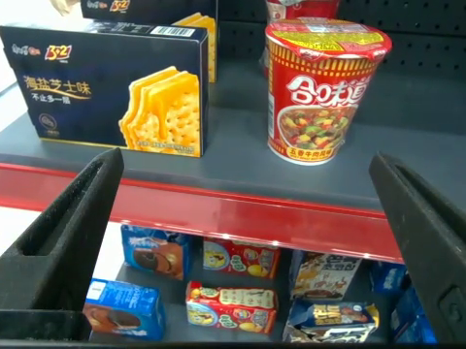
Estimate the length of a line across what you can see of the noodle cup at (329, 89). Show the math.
Actual size ≈ 13.5 cm
Edge pixels: (328, 20), (331, 158)
Size in the image = sqrt((331 - 328)^2 + (158 - 20)^2) = 138 px
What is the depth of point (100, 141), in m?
0.359
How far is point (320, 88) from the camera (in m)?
0.274
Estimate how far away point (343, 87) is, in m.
0.272
